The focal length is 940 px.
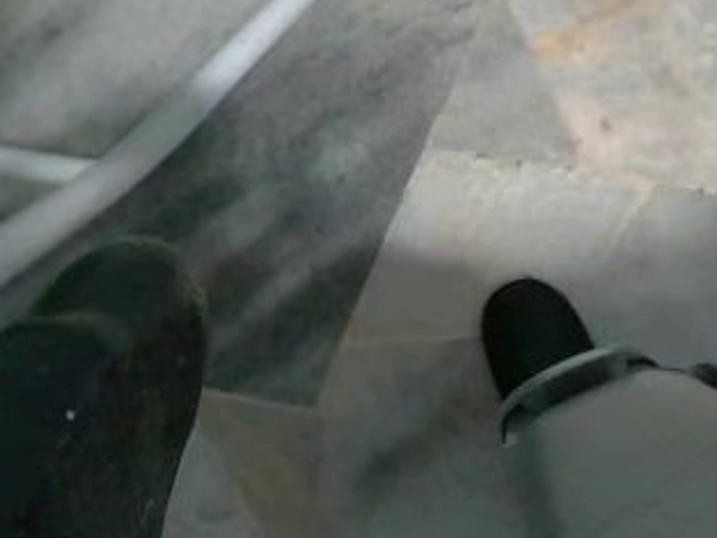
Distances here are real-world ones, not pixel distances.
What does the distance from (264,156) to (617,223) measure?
0.252 m

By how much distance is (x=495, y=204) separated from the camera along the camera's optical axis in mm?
638

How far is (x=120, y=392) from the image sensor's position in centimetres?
7.5

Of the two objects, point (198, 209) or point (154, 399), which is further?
point (198, 209)

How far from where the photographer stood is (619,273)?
62.2 cm

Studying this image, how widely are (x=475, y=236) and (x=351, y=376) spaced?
13.0 cm

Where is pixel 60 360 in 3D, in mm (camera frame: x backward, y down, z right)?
(-73, 7, -22)

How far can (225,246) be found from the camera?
674 millimetres

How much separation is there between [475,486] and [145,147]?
312 mm

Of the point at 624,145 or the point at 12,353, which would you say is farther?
the point at 624,145

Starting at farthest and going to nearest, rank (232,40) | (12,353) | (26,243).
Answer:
(232,40) → (26,243) → (12,353)

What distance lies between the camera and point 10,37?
71.5cm

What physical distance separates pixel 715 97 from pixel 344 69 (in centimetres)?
25.8

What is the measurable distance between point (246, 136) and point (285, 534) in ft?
0.924

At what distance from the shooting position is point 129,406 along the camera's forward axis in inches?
3.01

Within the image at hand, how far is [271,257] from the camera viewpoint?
668 millimetres

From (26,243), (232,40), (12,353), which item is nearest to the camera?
(12,353)

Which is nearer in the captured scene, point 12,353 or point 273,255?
point 12,353

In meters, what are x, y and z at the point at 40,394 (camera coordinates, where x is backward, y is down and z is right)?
(-0.069, 0.009, -0.022)

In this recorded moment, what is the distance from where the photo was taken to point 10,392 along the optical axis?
6.9cm

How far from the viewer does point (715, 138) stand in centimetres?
60.8

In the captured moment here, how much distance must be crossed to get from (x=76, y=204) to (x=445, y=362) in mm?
270

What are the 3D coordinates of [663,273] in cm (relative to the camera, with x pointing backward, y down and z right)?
(-61.7, 0.3, 20.7)
